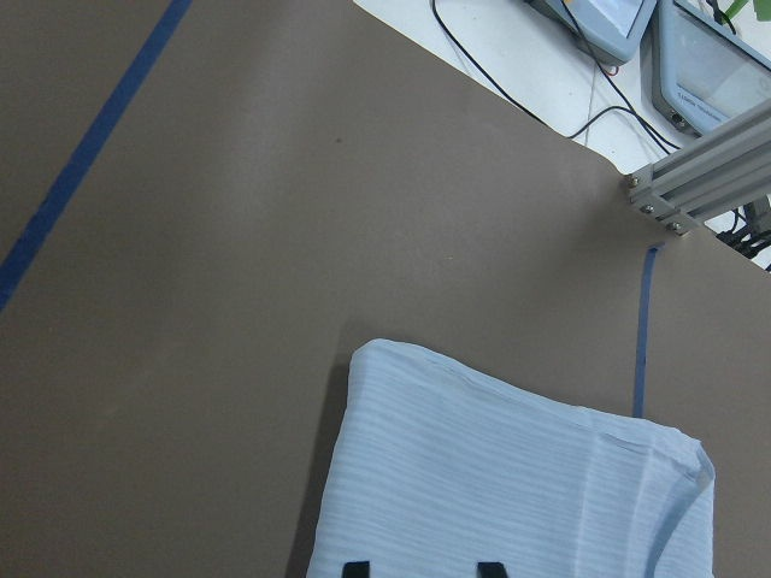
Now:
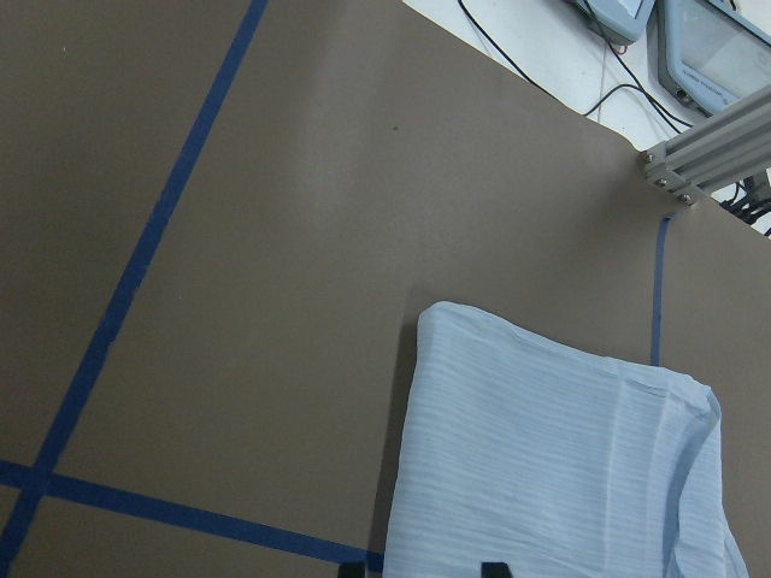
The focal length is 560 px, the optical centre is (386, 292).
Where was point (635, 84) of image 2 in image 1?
[626, 107]
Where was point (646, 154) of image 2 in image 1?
[631, 178]
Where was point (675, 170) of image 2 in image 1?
[662, 195]
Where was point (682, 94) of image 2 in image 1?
[677, 118]
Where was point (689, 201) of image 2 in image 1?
[679, 231]
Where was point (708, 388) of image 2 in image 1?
[699, 442]
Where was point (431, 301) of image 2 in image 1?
[368, 338]
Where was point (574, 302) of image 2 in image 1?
[542, 342]
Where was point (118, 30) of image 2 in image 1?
[7, 20]
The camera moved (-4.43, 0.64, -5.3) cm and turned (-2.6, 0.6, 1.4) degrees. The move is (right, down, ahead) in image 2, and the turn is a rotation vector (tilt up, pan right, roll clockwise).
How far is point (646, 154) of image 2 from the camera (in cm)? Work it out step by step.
Match in image 1: (631, 178)
Lens distortion: small
Without the rotation = (631, 178) rotated by (2.6, -0.6, -1.4) degrees = (623, 146)
Disparity in x = 623 - 646 = -23 px
Pixels from centre = 623 - 386 = 237 px
Depth = (focal length · move right - pixels from centre · move ahead) / disparity = (560 · (-4.43) - 237 · (-5.3)) / (-23) = (-2480.8 - (-1256.1)) / (-23) = -1224.7 / (-23) = 53.2 cm
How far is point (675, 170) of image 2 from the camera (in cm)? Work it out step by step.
Match in image 1: (662, 195)
Lens distortion: small
Without the rotation = (662, 195) rotated by (2.6, -0.6, -1.4) degrees = (654, 162)
Disparity in x = 654 - 675 = -21 px
Pixels from centre = 654 - 386 = 268 px
Depth = (focal length · move right - pixels from centre · move ahead) / disparity = (560 · (-4.43) - 268 · (-5.3)) / (-21) = (-2480.8 - (-1420.4)) / (-21) = -1060.4 / (-21) = 50.5 cm
